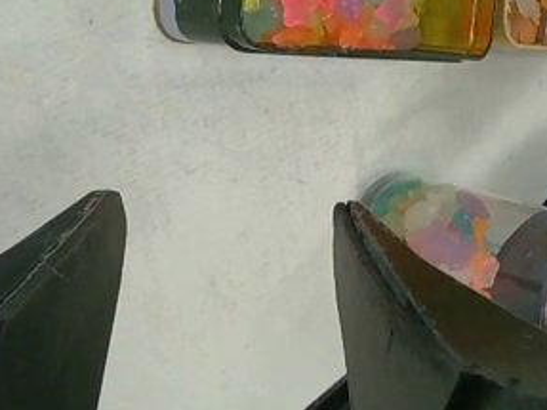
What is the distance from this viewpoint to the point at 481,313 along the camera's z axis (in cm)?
9.1

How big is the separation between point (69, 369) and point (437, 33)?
12.87 inches

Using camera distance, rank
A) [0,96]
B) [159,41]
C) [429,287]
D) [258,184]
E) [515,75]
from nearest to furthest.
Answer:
1. [429,287]
2. [0,96]
3. [159,41]
4. [258,184]
5. [515,75]

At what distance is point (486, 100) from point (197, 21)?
10.32 inches

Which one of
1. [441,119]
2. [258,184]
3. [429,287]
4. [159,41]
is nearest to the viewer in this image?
[429,287]

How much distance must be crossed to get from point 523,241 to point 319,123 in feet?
0.375

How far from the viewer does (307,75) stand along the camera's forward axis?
1.214 feet

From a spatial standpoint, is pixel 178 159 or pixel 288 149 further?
pixel 288 149

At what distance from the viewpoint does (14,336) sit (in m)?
0.088

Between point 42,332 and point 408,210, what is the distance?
31.7 centimetres

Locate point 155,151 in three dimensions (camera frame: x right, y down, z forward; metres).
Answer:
(-0.051, -0.023, 0.319)

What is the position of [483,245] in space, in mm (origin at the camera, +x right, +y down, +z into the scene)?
(102, 19, 373)

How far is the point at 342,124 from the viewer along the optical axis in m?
0.395

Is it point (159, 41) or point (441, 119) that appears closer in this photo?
point (159, 41)

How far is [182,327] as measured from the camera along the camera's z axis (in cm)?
35.2

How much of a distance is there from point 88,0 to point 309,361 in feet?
0.768

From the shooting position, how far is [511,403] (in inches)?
2.00

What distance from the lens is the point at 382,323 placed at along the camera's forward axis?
0.099 meters

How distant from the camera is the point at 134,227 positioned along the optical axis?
32.1cm

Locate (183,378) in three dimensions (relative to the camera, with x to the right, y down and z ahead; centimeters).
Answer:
(-4.2, 8.1, 36.1)

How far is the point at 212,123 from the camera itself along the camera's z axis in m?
0.336

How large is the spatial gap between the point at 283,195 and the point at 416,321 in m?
0.291

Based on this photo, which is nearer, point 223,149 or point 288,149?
point 223,149
